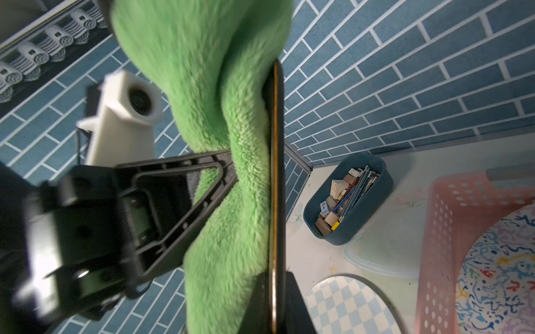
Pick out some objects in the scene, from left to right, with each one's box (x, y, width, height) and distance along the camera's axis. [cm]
- white camera: [77, 70, 86, 97]; 12.4 cm
- teal plastic container: [304, 153, 89, 92]; 45.3 cm
- checkered round plate: [305, 276, 95, 58]; 40.0 cm
- wooden block: [315, 218, 17, 18]; 52.5 cm
- wooden block: [320, 201, 11, 16]; 55.6 cm
- wooden block: [325, 212, 14, 15]; 51.2 cm
- wooden block: [330, 180, 19, 18]; 55.4 cm
- translucent plastic lid: [344, 188, 83, 91]; 39.2 cm
- pink plastic basket: [415, 171, 120, 163]; 31.6 cm

